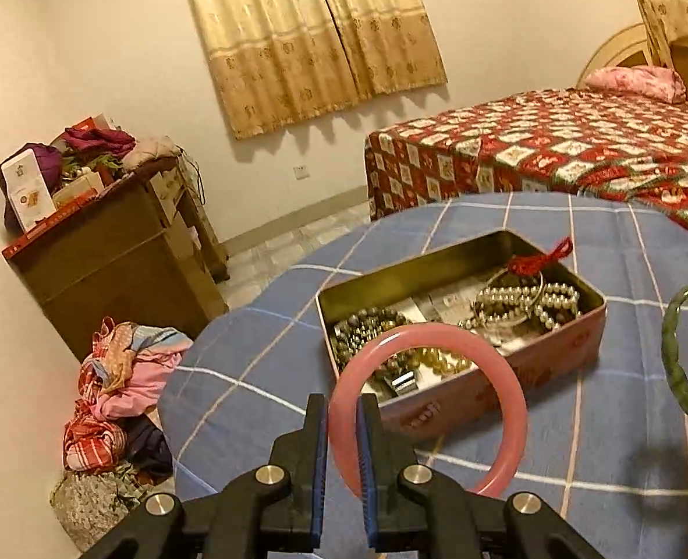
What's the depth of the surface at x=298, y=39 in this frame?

Looks like 1855 mm.

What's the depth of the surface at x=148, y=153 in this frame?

Looks like 1326 mm.

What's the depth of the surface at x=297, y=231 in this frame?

Looks like 2367 mm.

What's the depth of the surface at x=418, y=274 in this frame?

Looks like 338 mm.

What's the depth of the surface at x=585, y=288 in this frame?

Looks like 227 mm.

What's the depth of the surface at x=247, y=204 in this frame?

Looks like 2278 mm.

